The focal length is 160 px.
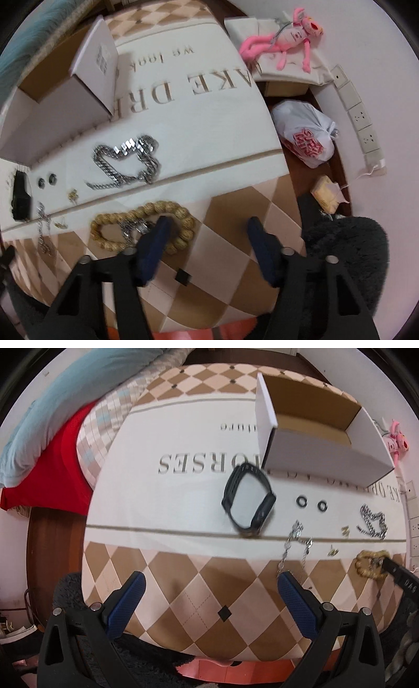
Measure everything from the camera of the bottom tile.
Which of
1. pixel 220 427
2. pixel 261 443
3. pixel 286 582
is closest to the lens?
pixel 286 582

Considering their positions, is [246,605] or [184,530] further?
[184,530]

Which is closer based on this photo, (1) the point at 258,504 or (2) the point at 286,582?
(2) the point at 286,582

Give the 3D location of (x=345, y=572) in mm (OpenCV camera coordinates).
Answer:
(164, 57, 138)

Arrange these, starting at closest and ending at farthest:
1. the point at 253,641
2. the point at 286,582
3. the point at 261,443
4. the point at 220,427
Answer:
the point at 286,582 → the point at 253,641 → the point at 261,443 → the point at 220,427

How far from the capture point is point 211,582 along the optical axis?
0.157 metres

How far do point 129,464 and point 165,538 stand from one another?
126 millimetres

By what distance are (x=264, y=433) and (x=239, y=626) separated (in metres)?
0.205

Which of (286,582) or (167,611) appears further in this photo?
(167,611)

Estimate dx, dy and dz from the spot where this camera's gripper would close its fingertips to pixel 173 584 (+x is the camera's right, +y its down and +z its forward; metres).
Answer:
(-0.040, 0.028, 0.031)

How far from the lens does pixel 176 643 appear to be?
0.481 ft

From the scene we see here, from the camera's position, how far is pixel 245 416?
19.4cm

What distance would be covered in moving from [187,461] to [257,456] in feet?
0.285

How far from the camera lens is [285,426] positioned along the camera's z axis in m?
0.182

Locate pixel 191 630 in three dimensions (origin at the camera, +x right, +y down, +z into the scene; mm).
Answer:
(-21, 115, 148)

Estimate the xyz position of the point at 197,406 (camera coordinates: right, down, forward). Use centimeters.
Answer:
(-2.2, -19.5, 20.9)

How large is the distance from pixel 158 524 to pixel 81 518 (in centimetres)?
87.8

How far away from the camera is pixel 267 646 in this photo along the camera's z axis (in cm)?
13.5

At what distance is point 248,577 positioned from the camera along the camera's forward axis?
0.154 meters

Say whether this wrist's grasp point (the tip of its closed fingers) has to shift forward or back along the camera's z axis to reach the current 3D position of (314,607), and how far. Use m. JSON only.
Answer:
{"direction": "back", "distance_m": 0.066}

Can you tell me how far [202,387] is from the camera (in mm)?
221

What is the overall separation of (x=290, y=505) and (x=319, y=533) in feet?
0.157

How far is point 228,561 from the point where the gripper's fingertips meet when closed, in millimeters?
34

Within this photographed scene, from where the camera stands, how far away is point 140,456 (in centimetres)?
20.1

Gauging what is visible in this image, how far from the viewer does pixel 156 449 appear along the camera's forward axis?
199 millimetres

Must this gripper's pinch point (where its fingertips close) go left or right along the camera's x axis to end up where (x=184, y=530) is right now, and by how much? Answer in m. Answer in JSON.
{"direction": "left", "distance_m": 0.028}

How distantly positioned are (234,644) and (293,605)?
0.104 metres
